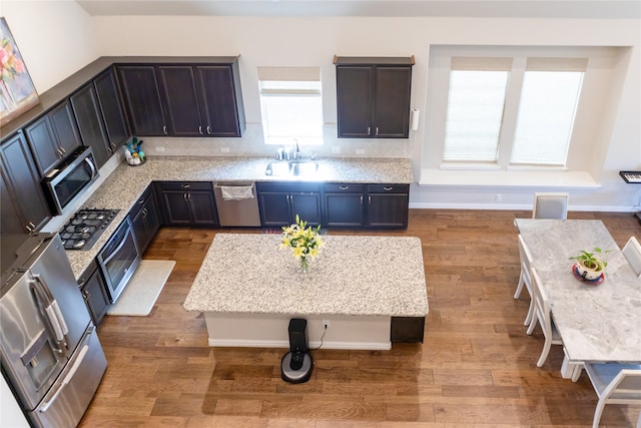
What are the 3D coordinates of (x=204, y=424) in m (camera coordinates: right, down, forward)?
(-1.09, 1.99, 4.66)

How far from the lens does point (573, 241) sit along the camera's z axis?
18.1ft

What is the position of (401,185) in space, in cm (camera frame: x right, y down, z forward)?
(111, -39, 680)

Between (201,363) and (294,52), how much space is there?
414 centimetres

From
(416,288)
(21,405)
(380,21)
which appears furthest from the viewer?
(380,21)

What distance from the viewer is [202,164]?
727cm

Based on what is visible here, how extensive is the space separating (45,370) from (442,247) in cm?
492

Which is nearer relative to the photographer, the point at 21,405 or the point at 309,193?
the point at 21,405

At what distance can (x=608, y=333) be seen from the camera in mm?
4312

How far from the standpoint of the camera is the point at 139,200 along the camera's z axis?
6.65m

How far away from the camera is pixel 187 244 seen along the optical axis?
23.4 feet

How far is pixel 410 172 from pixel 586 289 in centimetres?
284

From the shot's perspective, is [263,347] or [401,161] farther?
[401,161]

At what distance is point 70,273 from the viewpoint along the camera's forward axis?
455cm

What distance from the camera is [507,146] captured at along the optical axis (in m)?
7.41

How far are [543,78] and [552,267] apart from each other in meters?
3.10

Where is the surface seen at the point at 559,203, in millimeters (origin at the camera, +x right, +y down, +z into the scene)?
(2953, -124, 6094)

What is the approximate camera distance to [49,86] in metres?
5.82

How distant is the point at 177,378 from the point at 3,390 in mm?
1662

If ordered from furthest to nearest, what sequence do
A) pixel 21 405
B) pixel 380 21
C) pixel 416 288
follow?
1. pixel 380 21
2. pixel 416 288
3. pixel 21 405

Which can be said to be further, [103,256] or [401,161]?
[401,161]

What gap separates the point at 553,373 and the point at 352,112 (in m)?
3.95

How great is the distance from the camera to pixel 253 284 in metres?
5.12
